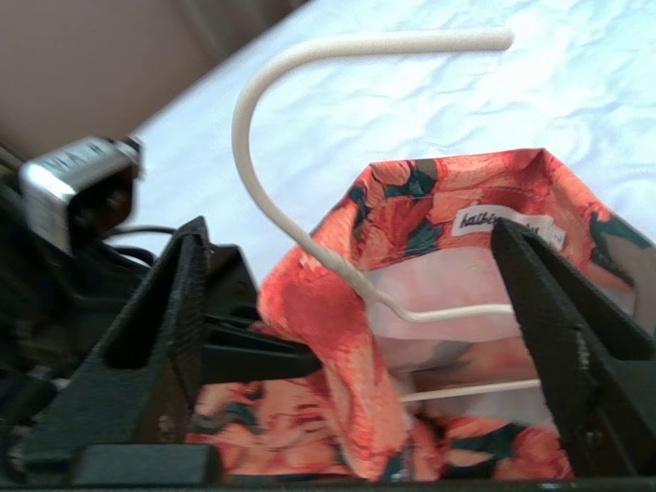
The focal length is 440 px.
[request] Work out how far the surface at (166, 200) is from the camera's viewpoint. (Unit: centimeters) Reply in plain English.
[reply] Around 68.6 centimetres.
[request] distance from the surface at (166, 200) to the surface at (460, 95)? (Unit: centimeters) Reply in plain English.
[reply] approx 46.7 centimetres
[request] How far from the camera would you say the surface at (44, 78) is? (Unit: centimeters) Reply in plain English.
[reply] About 117.7 centimetres.
[request] How far is the surface at (42, 143) away from the surface at (637, 29)? (Unit: centimeters) Reply in plain English.
[reply] Around 141.2 centimetres.
[request] Which is farther away in this picture, the surface at (42, 143) or the surface at (465, 126)? Reply in plain English.
[reply] The surface at (42, 143), it's more distant.
[request] Identify whichever of the surface at (460, 95) and the surface at (149, 29) lies farther from the camera. Reply in plain English.
[reply] The surface at (149, 29) is farther.
